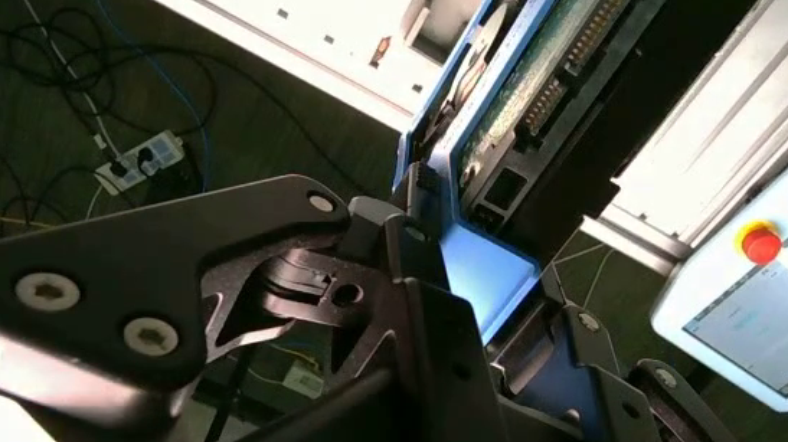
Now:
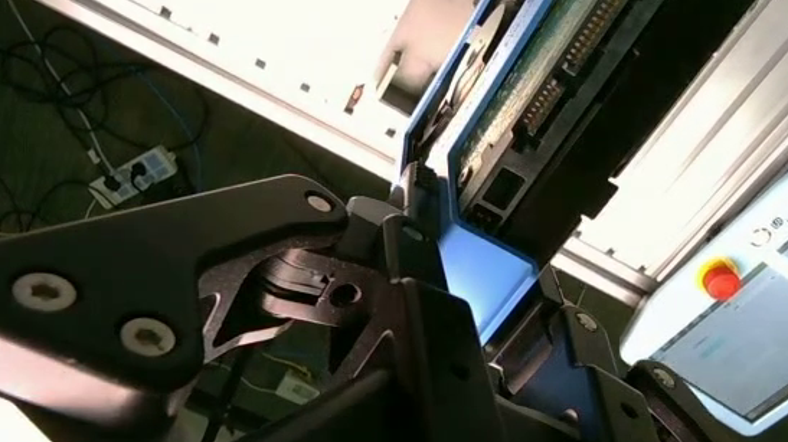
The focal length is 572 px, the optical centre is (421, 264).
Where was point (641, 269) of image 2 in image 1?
[674, 236]
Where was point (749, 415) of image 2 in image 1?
[784, 390]
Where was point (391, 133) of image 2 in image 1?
[417, 88]
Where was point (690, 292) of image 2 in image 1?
[727, 257]
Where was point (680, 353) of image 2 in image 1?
[714, 324]
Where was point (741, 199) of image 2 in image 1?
[780, 160]
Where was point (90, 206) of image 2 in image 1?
[96, 193]
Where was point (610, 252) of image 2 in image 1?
[642, 217]
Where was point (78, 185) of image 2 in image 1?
[84, 171]
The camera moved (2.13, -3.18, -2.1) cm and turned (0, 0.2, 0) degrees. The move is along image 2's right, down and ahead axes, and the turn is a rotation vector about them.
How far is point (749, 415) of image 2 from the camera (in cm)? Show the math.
In image 1: (784, 390)
Lens distortion: small
Corrected for the turn = (784, 390) rotated by (0, -0.2, 0) degrees = (781, 390)
Disparity in x = 781 - 749 = 32 px
Pixels from centre = 781 - 421 = 360 px
Depth = (focal length × move right - pixels from centre × move ahead) / disparity = (572 × 2.13 - 360 × (-2.1)) / 32 = (1218.36 - (-756)) / 32 = 1974.36 / 32 = 61.7 cm
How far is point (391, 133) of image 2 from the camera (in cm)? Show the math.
In image 1: (417, 88)
Lens distortion: small
Corrected for the turn = (417, 88) rotated by (0, -0.2, 0) degrees = (415, 88)
Disparity in y = 88 - 133 = -45 px
Pixels from centre = 88 - 264 = -176 px
Depth = (focal length × move down - pixels from centre × move ahead) / disparity = (572 × (-3.18) - (-176) × (-2.1)) / (-45) = (-1818.96 - 369.6) / (-45) = -2188.56 / (-45) = 48.6 cm
